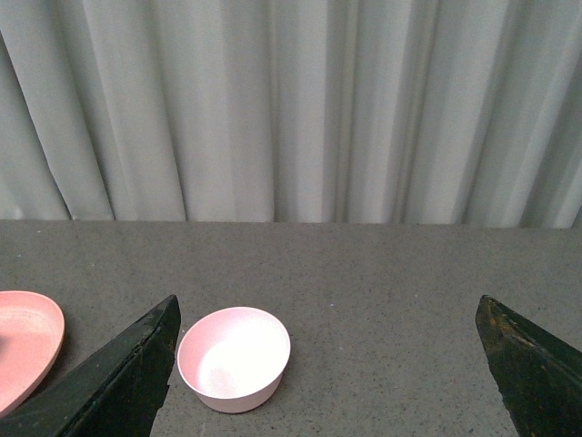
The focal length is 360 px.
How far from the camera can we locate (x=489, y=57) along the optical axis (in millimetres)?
565

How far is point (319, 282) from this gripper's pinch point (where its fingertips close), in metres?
0.464

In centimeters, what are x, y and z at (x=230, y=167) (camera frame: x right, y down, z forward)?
(-11.1, -10.0, 66.2)

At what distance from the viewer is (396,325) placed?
481 mm

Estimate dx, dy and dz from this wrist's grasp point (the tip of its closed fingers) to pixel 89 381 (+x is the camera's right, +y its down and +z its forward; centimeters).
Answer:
(-4.5, 0.7, -3.4)

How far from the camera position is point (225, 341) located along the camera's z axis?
1.470 ft

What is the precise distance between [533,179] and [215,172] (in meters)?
0.591

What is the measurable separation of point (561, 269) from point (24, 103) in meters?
0.926

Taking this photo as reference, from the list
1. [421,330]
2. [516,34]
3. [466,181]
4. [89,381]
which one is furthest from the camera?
[466,181]

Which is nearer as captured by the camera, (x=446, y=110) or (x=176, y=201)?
(x=446, y=110)

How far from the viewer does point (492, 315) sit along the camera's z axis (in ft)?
0.302

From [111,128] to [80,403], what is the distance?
656 millimetres

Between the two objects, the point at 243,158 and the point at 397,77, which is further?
the point at 243,158

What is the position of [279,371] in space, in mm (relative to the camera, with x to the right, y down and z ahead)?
(-12, 156, 378)

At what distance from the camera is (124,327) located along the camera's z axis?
479 millimetres

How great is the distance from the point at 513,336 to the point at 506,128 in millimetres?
683

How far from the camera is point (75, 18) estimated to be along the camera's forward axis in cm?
54.4

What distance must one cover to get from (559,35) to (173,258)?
698mm

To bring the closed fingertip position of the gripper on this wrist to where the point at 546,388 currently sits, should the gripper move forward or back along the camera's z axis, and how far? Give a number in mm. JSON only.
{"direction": "back", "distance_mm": 25}

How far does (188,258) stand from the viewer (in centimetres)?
61.2

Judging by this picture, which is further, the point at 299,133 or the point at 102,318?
the point at 299,133

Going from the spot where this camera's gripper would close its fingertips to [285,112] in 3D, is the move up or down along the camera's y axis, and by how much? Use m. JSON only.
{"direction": "up", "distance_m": 0.216}

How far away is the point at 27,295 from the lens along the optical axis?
0.487 meters

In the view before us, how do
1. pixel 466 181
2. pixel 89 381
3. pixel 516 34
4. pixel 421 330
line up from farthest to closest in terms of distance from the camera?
pixel 466 181, pixel 516 34, pixel 421 330, pixel 89 381

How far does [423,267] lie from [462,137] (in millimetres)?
246

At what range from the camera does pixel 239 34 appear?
0.544 meters

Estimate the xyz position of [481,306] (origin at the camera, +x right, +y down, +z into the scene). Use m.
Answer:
(0.052, 0.023, 0.098)
